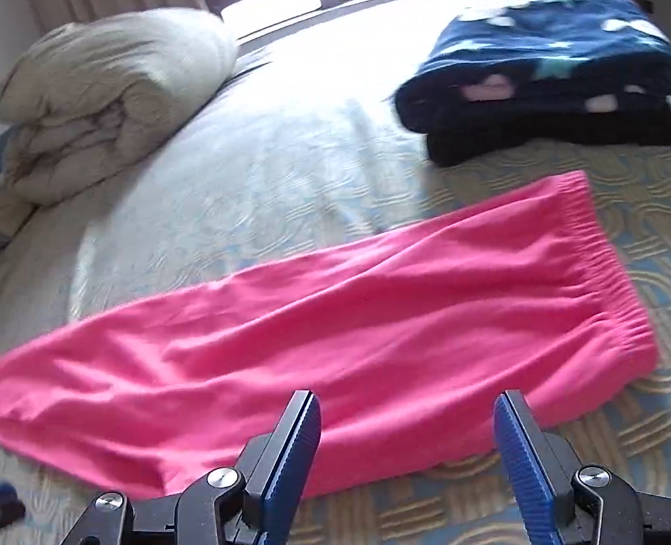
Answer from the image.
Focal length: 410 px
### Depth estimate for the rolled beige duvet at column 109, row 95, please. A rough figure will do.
It's roughly 726 millimetres from the lens.

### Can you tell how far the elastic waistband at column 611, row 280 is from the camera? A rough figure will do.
The camera is 190 millimetres from the elastic waistband at column 611, row 280.

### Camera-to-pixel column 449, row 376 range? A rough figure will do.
Depth: 207 millimetres.

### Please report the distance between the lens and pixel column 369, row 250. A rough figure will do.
Depth: 302 millimetres.

